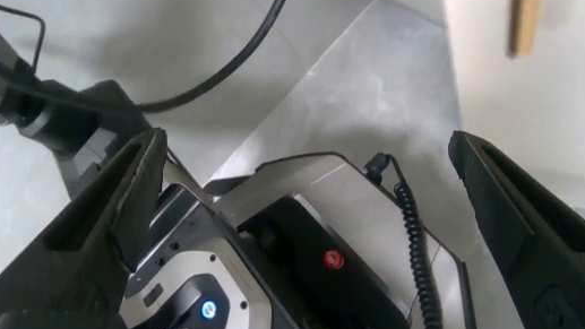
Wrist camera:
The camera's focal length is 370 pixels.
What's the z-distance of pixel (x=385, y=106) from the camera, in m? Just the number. 0.827
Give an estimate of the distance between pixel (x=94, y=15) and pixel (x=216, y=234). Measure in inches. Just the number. 17.9
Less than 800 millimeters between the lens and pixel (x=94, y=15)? yes
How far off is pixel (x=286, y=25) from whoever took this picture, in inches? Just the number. 32.4
